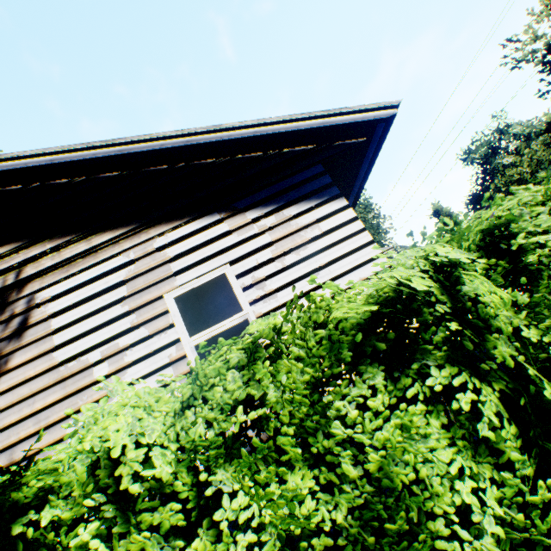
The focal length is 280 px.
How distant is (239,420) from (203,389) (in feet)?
1.31

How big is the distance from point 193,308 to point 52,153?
4192 millimetres

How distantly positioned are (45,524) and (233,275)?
2915 millimetres

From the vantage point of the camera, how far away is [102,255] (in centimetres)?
421

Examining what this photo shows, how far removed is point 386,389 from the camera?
2.03 metres

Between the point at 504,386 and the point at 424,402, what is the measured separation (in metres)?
0.57

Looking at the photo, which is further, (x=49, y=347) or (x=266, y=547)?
(x=49, y=347)

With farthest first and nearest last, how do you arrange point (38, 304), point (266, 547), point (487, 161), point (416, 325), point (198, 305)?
point (487, 161) → point (198, 305) → point (38, 304) → point (416, 325) → point (266, 547)

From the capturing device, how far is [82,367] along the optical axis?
12.2 ft

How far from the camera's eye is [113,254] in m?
4.21

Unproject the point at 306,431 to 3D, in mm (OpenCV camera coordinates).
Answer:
(219, 1119, 1974)

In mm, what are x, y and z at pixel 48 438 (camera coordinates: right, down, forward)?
(-2850, 2050, 3461)

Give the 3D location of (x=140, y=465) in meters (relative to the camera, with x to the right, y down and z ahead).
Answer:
(-0.83, 1.16, 1.69)

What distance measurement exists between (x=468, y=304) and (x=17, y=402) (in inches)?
207

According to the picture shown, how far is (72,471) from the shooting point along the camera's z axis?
6.24 feet

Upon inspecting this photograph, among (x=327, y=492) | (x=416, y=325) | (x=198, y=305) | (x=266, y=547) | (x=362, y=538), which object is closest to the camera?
(x=362, y=538)

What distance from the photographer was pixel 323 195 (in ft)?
14.4

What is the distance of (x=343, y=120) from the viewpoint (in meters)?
4.18

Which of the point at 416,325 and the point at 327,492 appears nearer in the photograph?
the point at 327,492

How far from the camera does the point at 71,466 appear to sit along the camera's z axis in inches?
76.0

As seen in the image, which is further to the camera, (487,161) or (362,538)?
(487,161)

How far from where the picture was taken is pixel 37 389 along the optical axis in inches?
143

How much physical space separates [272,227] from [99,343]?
2.94 metres
